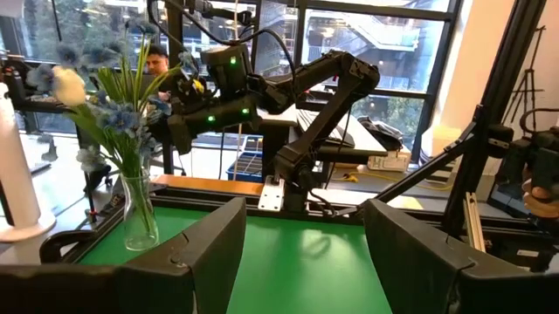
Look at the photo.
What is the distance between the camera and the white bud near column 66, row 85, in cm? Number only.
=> 34.0
